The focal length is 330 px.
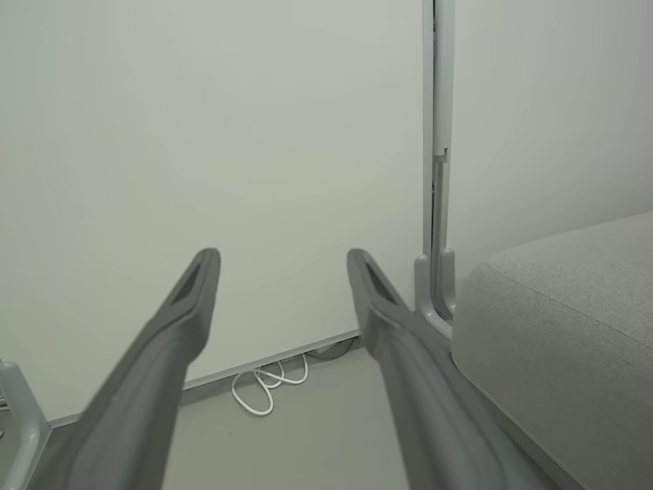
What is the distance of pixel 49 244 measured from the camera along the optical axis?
566mm

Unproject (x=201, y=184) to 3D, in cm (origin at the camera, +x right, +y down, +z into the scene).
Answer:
(-24.7, -12.0, 63.6)

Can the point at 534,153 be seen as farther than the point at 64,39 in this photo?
Yes

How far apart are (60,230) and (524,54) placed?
1.083 m

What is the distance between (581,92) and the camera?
90.6 centimetres

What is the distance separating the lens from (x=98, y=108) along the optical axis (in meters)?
0.531

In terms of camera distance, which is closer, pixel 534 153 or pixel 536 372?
pixel 536 372

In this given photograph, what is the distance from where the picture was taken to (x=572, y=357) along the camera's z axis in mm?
455

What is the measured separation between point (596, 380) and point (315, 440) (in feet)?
1.654

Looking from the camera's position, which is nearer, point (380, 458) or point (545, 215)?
point (380, 458)

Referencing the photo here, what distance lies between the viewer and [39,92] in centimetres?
49.1

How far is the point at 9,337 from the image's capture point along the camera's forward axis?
0.587 m

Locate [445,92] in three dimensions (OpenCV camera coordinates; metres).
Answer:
(0.273, -0.349, 0.774)

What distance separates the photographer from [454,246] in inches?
36.87

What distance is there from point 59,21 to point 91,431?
69.7 centimetres

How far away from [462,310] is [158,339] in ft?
2.167

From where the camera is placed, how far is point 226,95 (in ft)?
1.978
